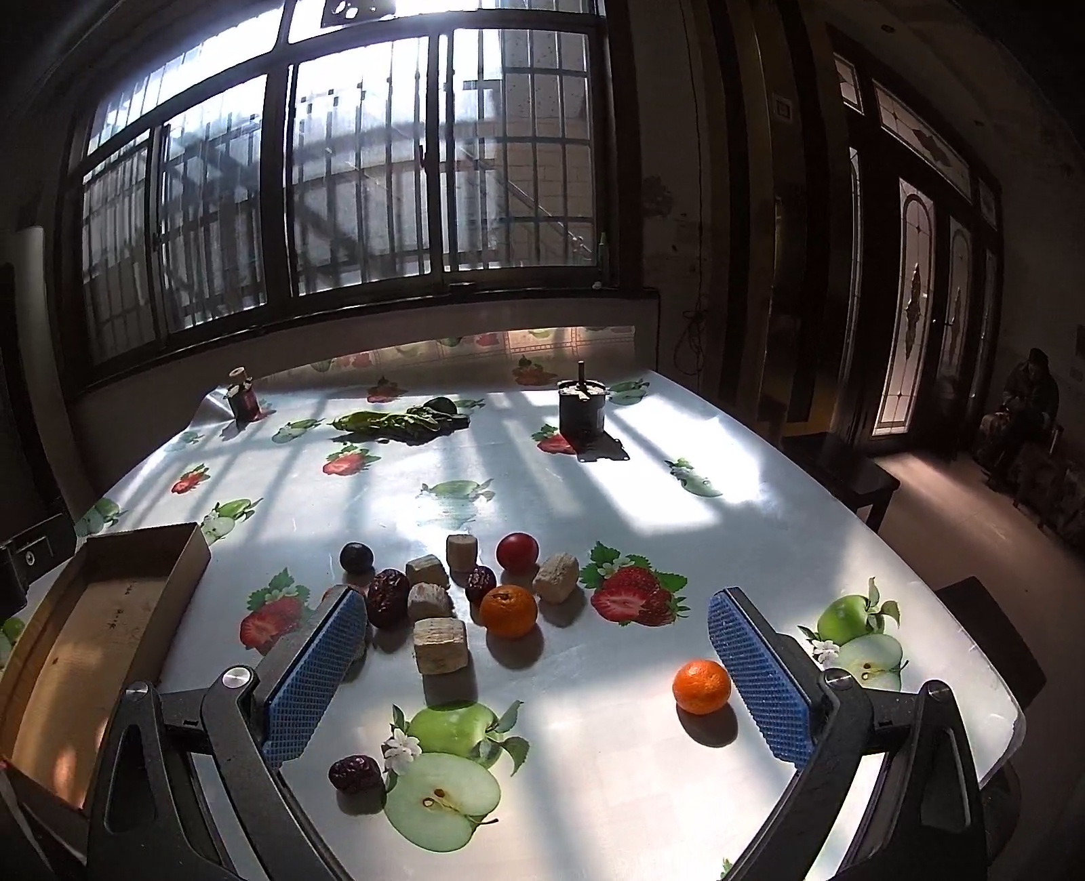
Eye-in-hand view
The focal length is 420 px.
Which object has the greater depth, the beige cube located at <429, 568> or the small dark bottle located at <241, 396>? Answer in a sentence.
In this photo, of the beige cube located at <429, 568> and the small dark bottle located at <241, 396>, the more distant one is the small dark bottle.
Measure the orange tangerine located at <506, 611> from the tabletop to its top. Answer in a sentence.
In this pose, the height of the orange tangerine located at <506, 611> is 2.9 centimeters.
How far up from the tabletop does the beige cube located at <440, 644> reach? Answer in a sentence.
The beige cube located at <440, 644> rises 2.9 centimeters from the tabletop.
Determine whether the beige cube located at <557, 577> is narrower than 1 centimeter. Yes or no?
No
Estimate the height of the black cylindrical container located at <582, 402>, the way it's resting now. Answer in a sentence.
In this pose, the height of the black cylindrical container located at <582, 402> is 5.3 centimeters.
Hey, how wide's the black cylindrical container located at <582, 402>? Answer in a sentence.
The real-world width of the black cylindrical container located at <582, 402> is close to 5.3 centimeters.
